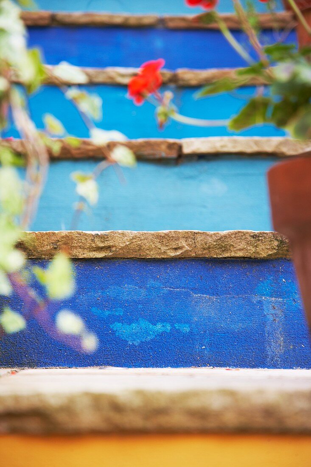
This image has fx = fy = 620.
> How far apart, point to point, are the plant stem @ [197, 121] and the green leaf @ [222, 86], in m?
0.101 meters
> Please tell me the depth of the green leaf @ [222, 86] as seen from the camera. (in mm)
766 millimeters
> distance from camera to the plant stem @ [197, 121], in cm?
86.0 centimeters
